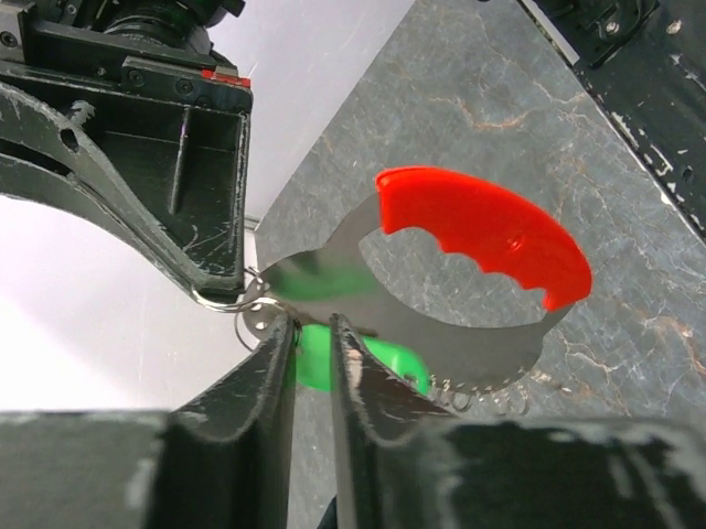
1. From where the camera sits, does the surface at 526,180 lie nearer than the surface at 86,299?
yep
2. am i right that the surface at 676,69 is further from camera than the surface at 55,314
nope
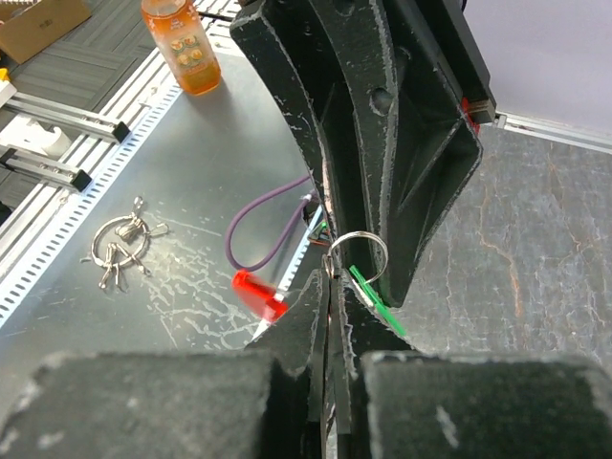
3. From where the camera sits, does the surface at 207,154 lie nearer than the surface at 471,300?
nope
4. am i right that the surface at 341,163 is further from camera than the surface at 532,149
nope
